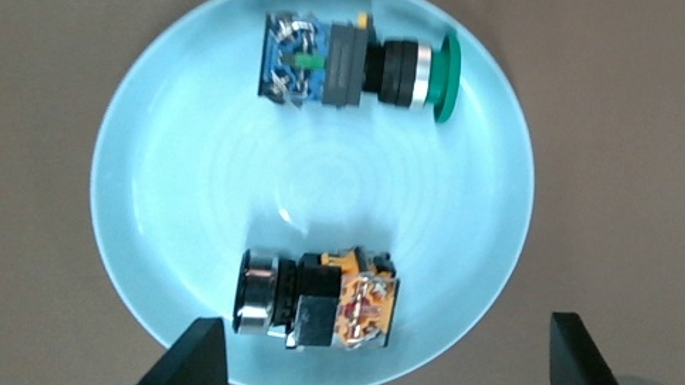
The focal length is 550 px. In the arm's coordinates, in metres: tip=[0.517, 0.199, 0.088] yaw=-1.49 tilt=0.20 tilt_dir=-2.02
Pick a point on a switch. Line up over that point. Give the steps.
Switch: at (318, 301)
Going straight down, the gripper lands at: (368, 214)
Gap right in the picture ≈ -0.024 m
Gap up in the picture ≈ -0.024 m
Picture right, in the arm's axes = (cos(yaw), sin(yaw)) = (cos(-1.49), sin(-1.49)) = (0.081, -0.997)
Picture up, in the arm's axes = (-sin(yaw), cos(yaw)) = (0.997, 0.081)
Move = gap right * picture right + gap up * picture up = -0.024 * (0.081, -0.997) + (-0.024) * (0.997, 0.081) = (-0.026, 0.022) m
New position = tip + move = (0.517, 0.199) + (-0.026, 0.022) = (0.491, 0.221) m
Distance to move = sqrt((-0.026)^2 + 0.022^2) = 0.034 m
Lined up before moving (within 0.02 m)? 0.034 >= 0.02, so no
